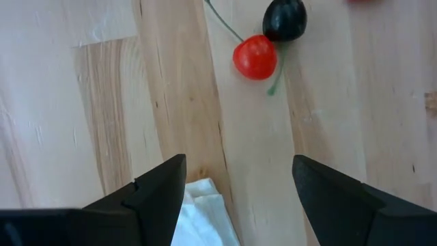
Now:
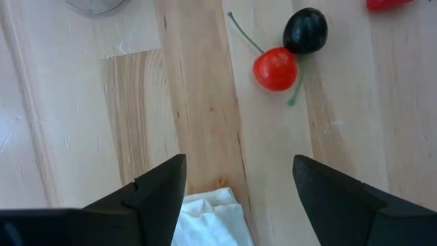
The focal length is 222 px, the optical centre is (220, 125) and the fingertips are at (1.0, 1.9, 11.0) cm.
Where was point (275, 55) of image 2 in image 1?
[255, 43]
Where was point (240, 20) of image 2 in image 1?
[219, 6]
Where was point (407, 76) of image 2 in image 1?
[384, 65]
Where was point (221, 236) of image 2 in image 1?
[202, 226]
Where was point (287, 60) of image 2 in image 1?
[267, 48]
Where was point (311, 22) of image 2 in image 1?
[290, 9]
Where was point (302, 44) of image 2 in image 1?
[282, 31]
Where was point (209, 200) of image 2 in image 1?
[190, 191]
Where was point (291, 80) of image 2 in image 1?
[271, 69]
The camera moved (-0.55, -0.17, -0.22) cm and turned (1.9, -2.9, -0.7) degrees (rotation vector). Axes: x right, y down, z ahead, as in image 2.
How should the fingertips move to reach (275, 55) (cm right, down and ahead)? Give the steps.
Match in image 1: (255, 43)
Lens distortion: small
Corrected for the turn = (255, 43) rotated by (-1.9, 2.9, 0.7) degrees = (267, 51)
Parallax in x = 267 - 275 = -8 px, too small to triangulate
Estimated depth ~ 12.6 cm
Right of the camera = (x - centre x) * depth / focal length = (275 - 220) * 12.6 / 222 = 3.1 cm
Down from the camera = (y - centre y) * depth / focal length = (55 - 125) * 12.6 / 222 = -4.0 cm
Offset = (right, down, depth) - fingertips = (3.1, -4.0, 12.6) - (1.0, 1.9, 11.0) = (2.1, -5.9, 1.6) cm
Between the fingers? no
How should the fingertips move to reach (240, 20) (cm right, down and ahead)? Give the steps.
Match in image 1: (219, 6)
Lens distortion: small
Corrected for the turn = (219, 6) rotated by (-1.9, 2.9, 0.7) degrees = (232, 15)
Parallax in x = 232 - 240 = -8 px, too small to triangulate
Estimated depth ~ 14.1 cm
Right of the camera = (x - centre x) * depth / focal length = (240 - 220) * 14.1 / 222 = 1.3 cm
Down from the camera = (y - centre y) * depth / focal length = (20 - 125) * 14.1 / 222 = -6.7 cm
Offset = (right, down, depth) - fingertips = (1.3, -6.7, 14.1) - (1.0, 1.9, 11.0) = (0.3, -8.6, 3.1) cm
Between the fingers? no
